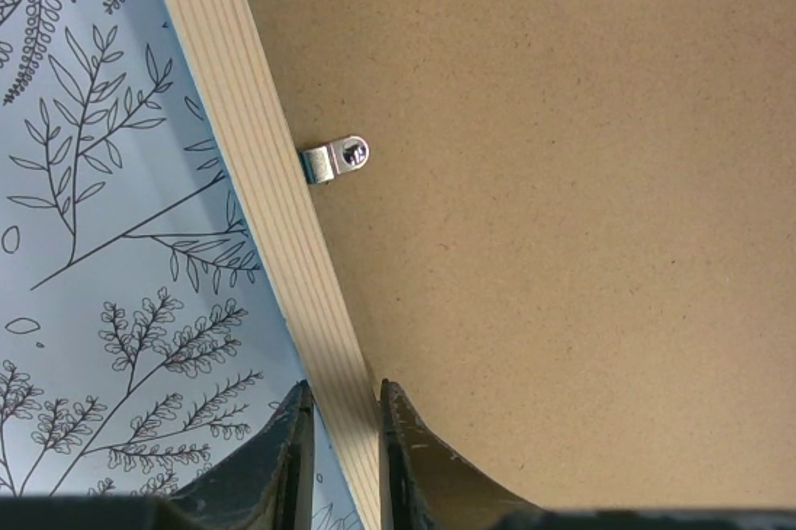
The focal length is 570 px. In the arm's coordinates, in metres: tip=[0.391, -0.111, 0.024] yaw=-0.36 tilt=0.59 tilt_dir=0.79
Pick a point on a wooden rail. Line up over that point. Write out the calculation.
Wooden rail: at (259, 163)
Going straight down, the gripper lands at: (346, 399)
Offset right in the picture: about -0.020 m
Offset up in the picture: about 0.060 m
Picture right, in the arm's axes = (cos(yaw), sin(yaw)) = (cos(-0.36), sin(-0.36)) = (0.936, -0.352)
Picture up, in the arm's axes = (-sin(yaw), cos(yaw)) = (0.352, 0.936)
Move = offset right * picture right + offset up * picture up = -0.020 * (0.936, -0.352) + 0.060 * (0.352, 0.936) = (0.002, 0.063) m
Goal = tip + move = (0.391, -0.111) + (0.002, 0.063) = (0.393, -0.048) m
Length of the move = sqrt(0.002^2 + 0.063^2) = 0.063 m
Lined up already (within 0.02 m)? 0.063 >= 0.02, so no
